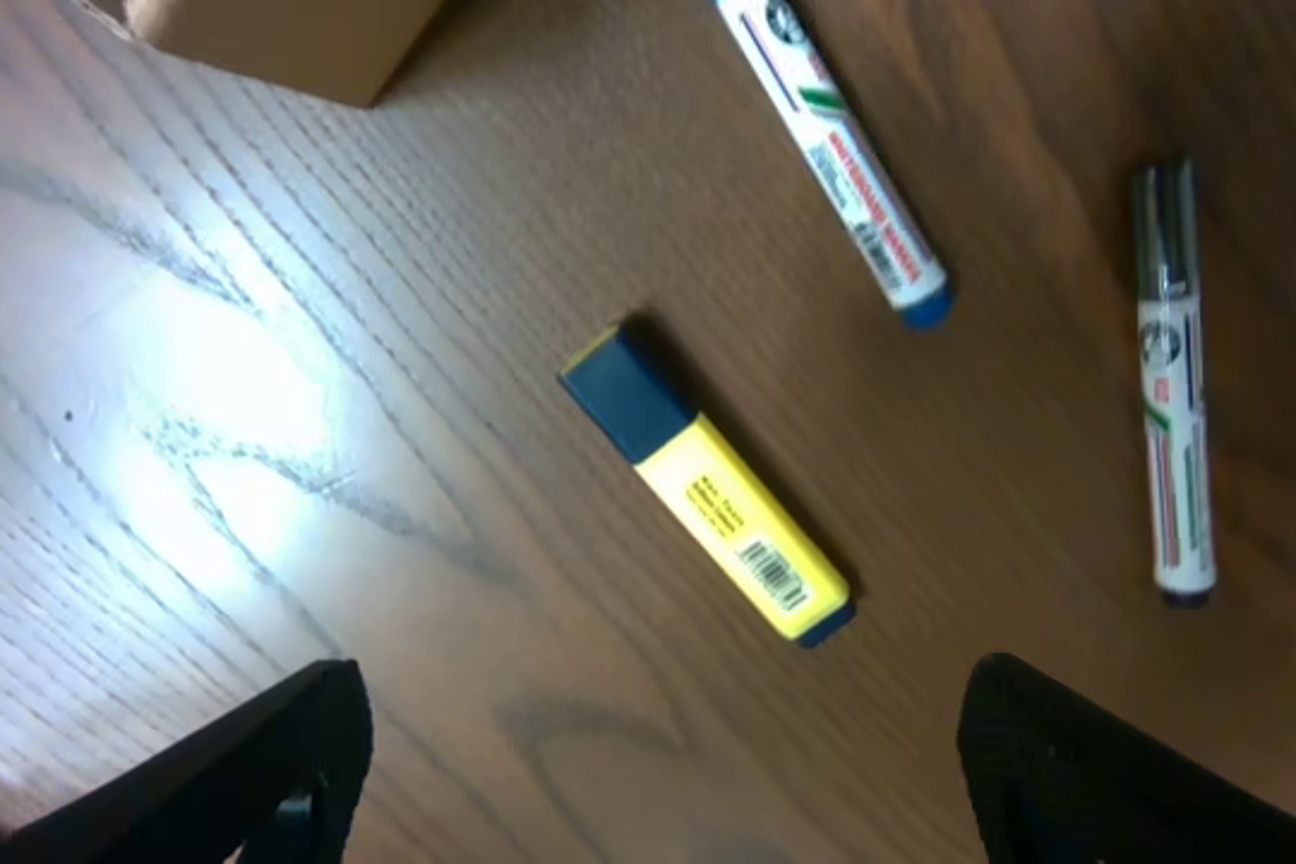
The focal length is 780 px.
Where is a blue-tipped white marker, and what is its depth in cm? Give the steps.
Position in the image: (834, 157)
Opposite edges: (812, 170), (868, 137)
Size in pixels = √((868 - 812)² + (170 - 137)²) = 65 px
Actual size ≈ 1.6 cm
Distance = focal length × actual size / size in pixels = 780 × 1.6 / 65 = 19.2 cm
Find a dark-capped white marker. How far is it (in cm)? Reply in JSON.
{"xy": [1172, 382], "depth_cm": 21.9}
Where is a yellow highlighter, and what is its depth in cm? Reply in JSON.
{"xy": [709, 519], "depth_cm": 22.4}
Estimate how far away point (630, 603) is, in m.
0.249
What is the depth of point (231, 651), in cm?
25.0
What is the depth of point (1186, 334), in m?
0.215
